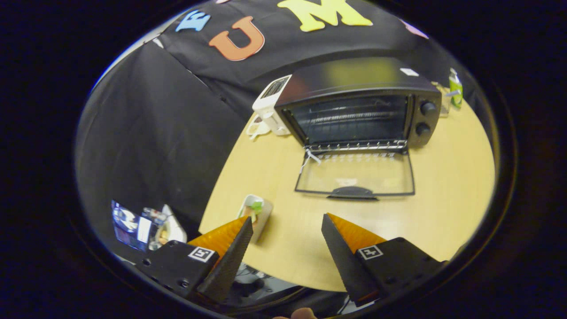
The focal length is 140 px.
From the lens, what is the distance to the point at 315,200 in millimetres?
321

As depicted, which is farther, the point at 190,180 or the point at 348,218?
the point at 190,180

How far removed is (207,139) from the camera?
0.781 metres

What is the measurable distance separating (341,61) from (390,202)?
0.433m

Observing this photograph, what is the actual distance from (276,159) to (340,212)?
0.905ft

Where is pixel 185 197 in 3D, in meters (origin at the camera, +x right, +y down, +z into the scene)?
(-0.649, 0.262, 0.709)

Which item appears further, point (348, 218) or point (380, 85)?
point (348, 218)

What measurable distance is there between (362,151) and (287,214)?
0.263 metres

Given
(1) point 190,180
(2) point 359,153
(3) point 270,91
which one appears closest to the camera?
(2) point 359,153

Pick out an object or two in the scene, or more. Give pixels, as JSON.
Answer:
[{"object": "toaster oven", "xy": [354, 111]}]

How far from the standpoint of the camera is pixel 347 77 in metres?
0.217

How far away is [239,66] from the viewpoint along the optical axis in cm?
54.1

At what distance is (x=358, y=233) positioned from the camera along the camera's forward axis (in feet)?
0.299

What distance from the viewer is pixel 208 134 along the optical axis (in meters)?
0.778

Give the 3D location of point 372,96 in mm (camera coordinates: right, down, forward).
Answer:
(137, -120, 177)

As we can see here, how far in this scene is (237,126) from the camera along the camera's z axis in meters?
0.906

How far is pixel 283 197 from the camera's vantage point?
361mm

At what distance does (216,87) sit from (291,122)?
0.704 m
